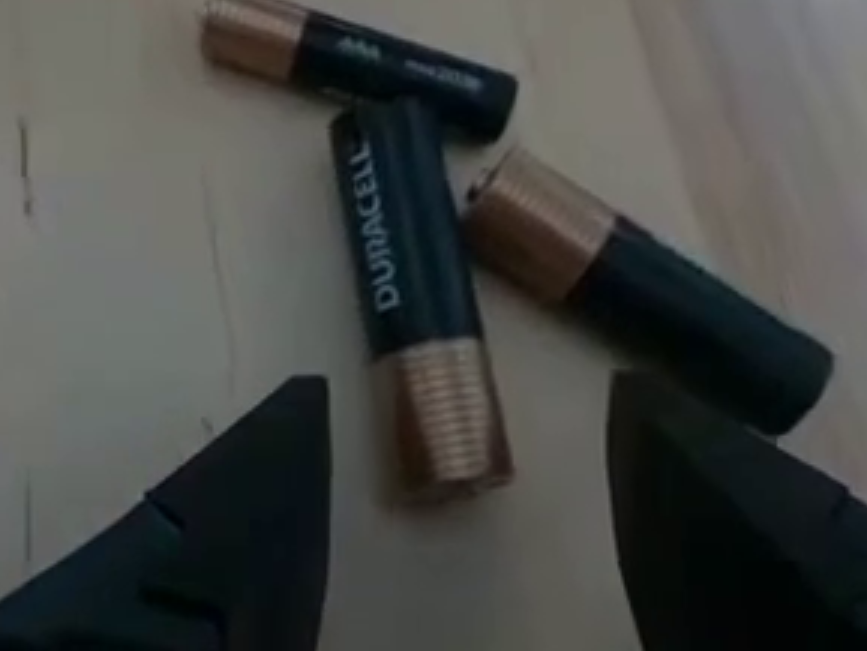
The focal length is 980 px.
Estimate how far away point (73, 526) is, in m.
0.104
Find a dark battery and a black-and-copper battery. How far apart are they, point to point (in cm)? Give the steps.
Dark battery: at (436, 388), depth ~ 10.7 cm
Black-and-copper battery: at (547, 235), depth ~ 12.0 cm
Offset across the image ~ 2.2 cm
Depth offset = 12.0 - 10.7 = 1.3 cm
Straight-line distance = sqrt(offset across the image**2 + depth offset**2) = sqrt(2.2**2 + 1.3**2) = 2.6 cm
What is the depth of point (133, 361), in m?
0.113
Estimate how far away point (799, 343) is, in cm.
11.9
